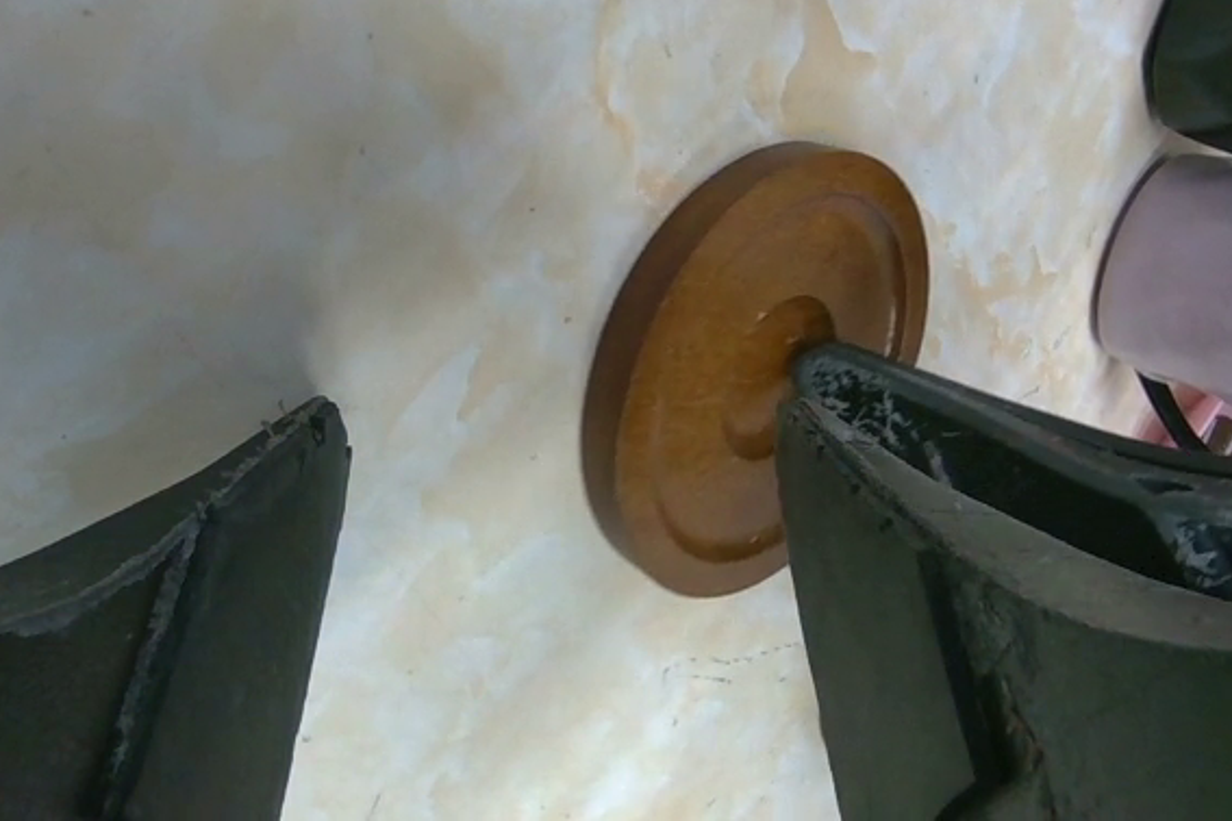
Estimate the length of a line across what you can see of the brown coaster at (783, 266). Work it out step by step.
Physical size ~ 10.5 cm
Edges: (622, 550), (872, 159)
Apparent size = sqrt((872 - 622)**2 + (550 - 159)**2) = 464 px
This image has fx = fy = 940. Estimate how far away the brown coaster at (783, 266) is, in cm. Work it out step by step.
Distance from the camera = focal length * physical size / apparent size = 940 * 10.5 / 464 = 21.3 cm
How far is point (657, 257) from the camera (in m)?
0.186
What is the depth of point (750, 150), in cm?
19.9
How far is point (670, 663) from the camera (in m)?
0.242
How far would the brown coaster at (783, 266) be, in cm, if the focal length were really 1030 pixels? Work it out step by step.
Distance from the camera = focal length * physical size / apparent size = 1030 * 10.5 / 464 = 23.3 cm
